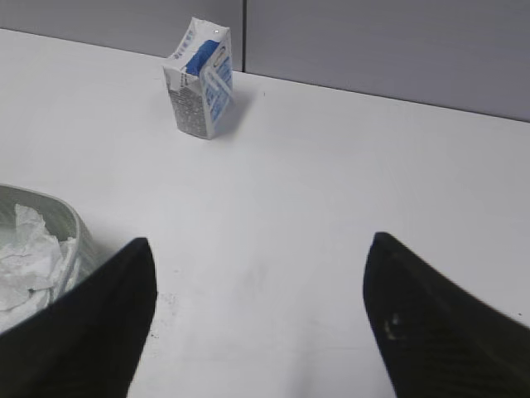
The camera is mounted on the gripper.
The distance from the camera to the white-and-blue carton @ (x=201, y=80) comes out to 14 in.
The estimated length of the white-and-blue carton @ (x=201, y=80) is 5 in.
